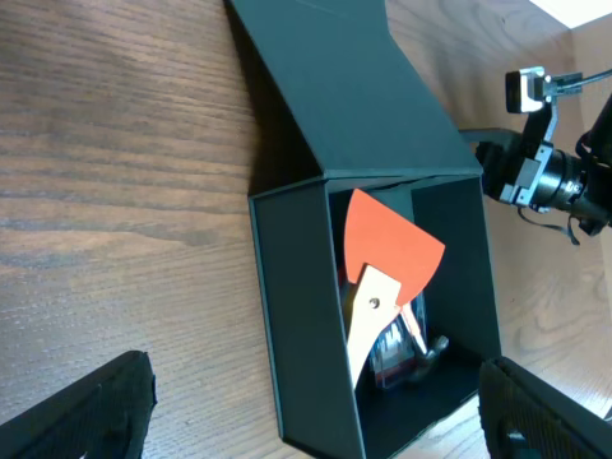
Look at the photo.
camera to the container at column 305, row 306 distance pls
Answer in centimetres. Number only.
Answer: 26.8
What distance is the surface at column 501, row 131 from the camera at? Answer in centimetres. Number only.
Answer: 39.8
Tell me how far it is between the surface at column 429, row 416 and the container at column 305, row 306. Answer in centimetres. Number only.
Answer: 13.2
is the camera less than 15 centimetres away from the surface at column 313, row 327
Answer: no
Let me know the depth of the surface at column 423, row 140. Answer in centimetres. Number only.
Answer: 33.5
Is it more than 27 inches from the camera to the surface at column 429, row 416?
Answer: no
